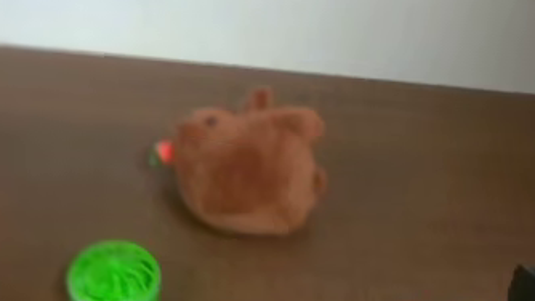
> A caption banner slides in from one edge of the photo. From which edge, bottom or top, must it come to cover the green ridged wheel at (112, 284) before the brown plush at (249, 168)?
bottom
> Along the camera's left-right direction, which way would the green ridged wheel at (112, 284) have to move to get farther from the brown plush at (249, 168): right or left?
left
> Supposing the image were spun a quarter turn four times, would the brown plush at (249, 168) lie to the right or left of the green ridged wheel at (112, 284)?
right
